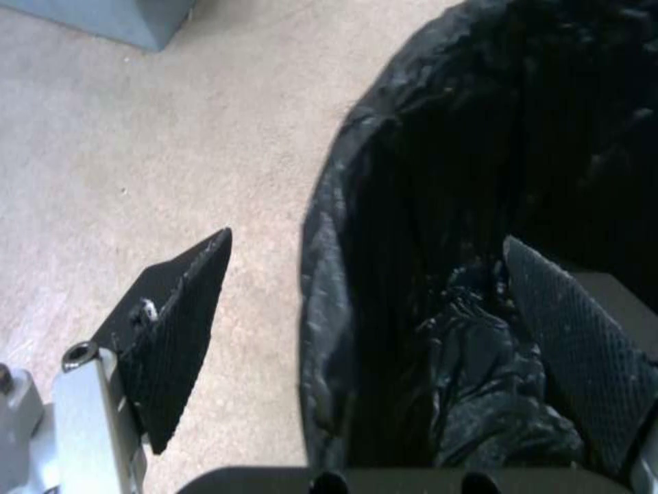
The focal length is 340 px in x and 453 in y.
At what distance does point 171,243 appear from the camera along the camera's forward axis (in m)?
0.431

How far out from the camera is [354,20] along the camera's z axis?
53.7cm

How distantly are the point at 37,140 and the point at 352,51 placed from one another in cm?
50.9

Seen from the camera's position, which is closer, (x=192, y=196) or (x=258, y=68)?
(x=192, y=196)

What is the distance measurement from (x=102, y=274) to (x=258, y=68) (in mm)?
311

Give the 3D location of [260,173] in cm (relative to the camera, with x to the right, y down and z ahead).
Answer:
(-9.2, -7.9, 45.2)

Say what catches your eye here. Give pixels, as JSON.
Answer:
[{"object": "black bag", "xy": [439, 206]}]

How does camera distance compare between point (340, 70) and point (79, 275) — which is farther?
point (340, 70)

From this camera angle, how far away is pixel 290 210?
425 mm

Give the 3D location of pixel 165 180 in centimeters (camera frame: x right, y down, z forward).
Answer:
(-22.8, -7.5, 46.9)

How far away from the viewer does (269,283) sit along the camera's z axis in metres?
0.393

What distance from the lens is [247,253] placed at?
41.1cm

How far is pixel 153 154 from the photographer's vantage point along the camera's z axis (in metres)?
0.489

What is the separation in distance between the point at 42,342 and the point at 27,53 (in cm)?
46.4

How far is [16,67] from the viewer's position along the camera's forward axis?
1.994 feet

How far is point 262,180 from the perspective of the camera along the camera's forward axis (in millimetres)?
447

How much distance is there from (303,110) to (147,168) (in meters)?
0.232

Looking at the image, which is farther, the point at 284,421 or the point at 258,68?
the point at 258,68
